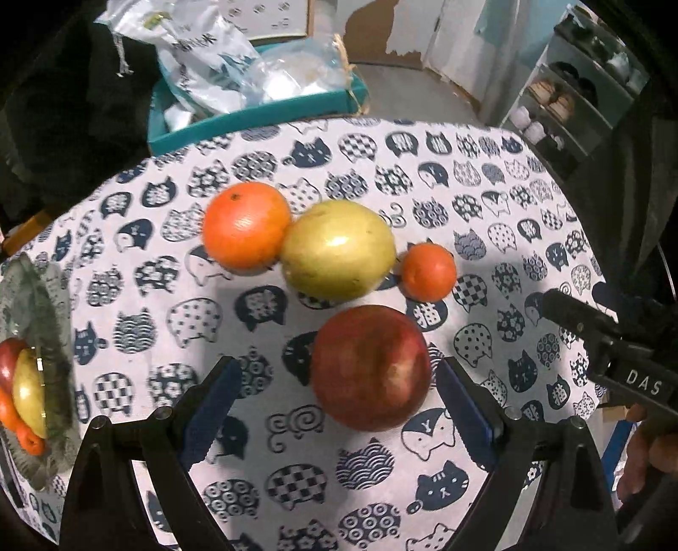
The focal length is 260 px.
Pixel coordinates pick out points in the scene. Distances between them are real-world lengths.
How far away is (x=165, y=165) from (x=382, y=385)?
267 millimetres

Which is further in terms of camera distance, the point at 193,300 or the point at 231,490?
the point at 193,300

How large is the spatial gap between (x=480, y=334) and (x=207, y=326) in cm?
22.1

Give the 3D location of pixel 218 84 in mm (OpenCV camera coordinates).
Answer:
(-195, -329, 295)

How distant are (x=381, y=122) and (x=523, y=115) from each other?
931mm

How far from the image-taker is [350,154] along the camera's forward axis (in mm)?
240

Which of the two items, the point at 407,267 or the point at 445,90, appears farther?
the point at 445,90

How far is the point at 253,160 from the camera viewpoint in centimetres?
21.5

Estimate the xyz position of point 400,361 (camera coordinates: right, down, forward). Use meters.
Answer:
(0.032, 0.038, 0.126)

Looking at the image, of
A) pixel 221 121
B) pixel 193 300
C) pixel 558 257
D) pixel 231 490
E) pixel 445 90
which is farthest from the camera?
pixel 445 90

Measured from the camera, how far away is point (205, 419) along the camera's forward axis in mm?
76

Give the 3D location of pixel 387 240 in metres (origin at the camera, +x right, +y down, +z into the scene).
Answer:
(0.032, -0.029, 0.162)

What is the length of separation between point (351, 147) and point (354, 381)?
0.223 metres

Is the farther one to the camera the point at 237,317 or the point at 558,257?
the point at 558,257

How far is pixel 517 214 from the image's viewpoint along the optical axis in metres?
0.255

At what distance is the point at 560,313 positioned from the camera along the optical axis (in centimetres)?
11.1

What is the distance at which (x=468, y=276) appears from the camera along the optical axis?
0.220m

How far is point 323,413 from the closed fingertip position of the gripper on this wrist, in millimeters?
62

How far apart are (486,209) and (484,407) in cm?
25.2

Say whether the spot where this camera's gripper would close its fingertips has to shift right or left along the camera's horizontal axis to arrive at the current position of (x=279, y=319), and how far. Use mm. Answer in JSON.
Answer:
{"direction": "left", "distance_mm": 41}

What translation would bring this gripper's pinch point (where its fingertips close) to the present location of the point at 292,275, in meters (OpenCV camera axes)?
(-0.027, -0.041, 0.028)

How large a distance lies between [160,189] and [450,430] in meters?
0.323

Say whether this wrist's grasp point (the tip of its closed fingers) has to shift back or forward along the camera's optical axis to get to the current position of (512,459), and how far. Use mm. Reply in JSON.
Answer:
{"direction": "back", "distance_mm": 82}

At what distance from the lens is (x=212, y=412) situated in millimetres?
82

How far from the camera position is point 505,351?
0.633ft

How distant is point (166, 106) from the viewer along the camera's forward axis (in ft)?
1.051

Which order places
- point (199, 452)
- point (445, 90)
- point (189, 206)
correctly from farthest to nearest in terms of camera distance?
point (445, 90), point (189, 206), point (199, 452)
